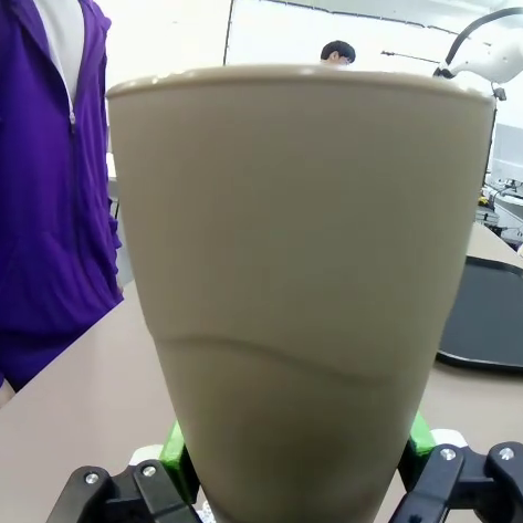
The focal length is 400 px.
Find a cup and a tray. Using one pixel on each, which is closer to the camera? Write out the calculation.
Cup: pixel (299, 199), depth ≈ 5.8 cm
Tray: pixel (508, 325), depth ≈ 42.6 cm
Compare the depths: 5.8 < 42.6
Closer: cup
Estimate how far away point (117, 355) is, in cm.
30.9
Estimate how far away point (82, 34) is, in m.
0.507
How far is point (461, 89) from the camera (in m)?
0.055
